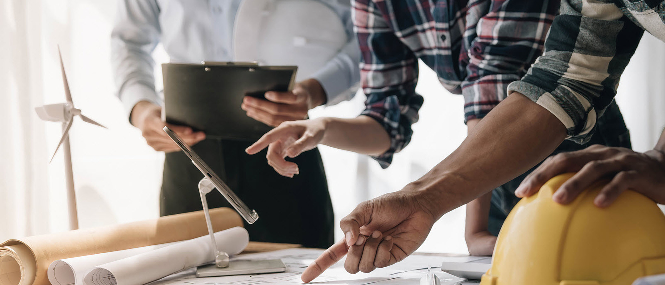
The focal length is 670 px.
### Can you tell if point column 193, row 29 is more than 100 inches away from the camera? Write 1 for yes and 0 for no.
0

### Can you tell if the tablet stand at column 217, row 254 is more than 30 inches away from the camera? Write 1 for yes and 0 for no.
1

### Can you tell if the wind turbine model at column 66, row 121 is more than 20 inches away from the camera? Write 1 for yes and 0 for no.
1

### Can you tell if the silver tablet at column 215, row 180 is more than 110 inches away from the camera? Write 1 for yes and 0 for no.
0

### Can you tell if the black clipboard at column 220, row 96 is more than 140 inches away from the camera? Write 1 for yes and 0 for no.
0

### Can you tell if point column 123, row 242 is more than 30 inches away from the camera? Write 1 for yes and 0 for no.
1

